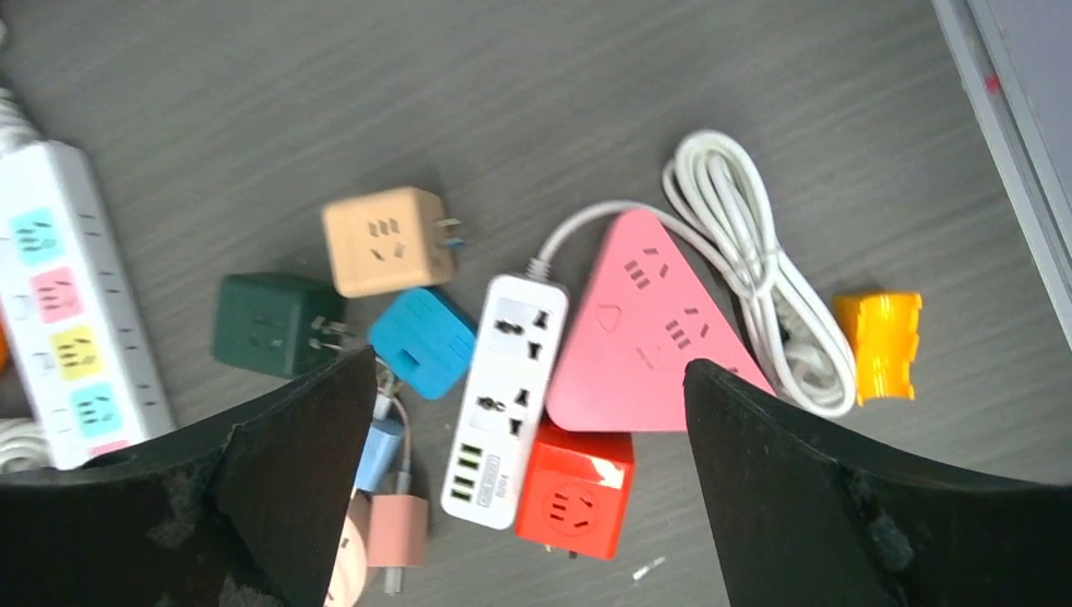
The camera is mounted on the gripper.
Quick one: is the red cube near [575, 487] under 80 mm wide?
yep
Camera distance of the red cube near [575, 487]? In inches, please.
Approximately 12.1 in.
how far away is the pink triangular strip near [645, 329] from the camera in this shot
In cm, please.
The camera is 31.5 cm from the pink triangular strip near [645, 329].
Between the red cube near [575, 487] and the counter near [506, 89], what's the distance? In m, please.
My estimate is 0.249 m.
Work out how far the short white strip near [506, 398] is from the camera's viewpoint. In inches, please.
13.3 in.
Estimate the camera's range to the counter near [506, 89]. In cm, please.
About 35.1 cm.
